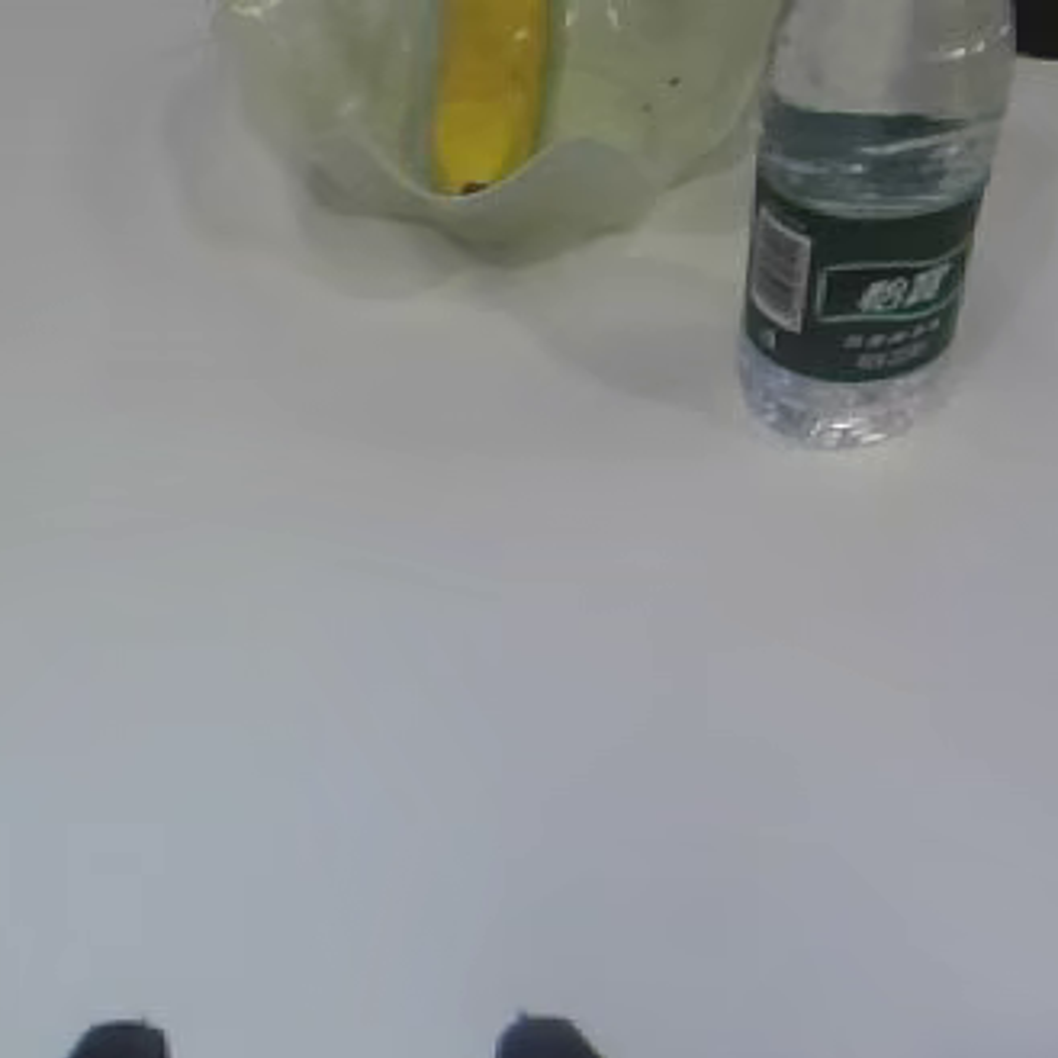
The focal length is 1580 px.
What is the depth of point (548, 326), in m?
0.523
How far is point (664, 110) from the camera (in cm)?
58.4
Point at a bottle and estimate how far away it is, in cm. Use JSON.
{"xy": [863, 229], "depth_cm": 41.5}
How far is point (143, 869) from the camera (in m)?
0.414
